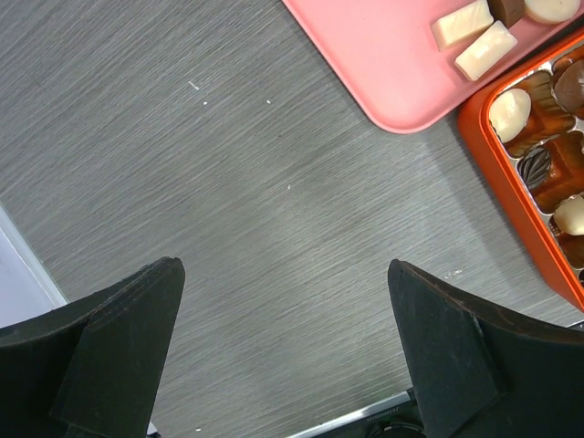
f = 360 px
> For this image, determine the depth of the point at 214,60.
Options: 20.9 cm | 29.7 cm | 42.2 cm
29.7 cm
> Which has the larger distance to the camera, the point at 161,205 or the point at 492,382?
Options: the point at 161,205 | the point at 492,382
the point at 161,205
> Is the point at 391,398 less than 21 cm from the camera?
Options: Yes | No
No
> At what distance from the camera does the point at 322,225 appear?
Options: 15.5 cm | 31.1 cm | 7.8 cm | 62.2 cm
31.1 cm
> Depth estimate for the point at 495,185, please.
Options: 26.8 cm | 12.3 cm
26.8 cm
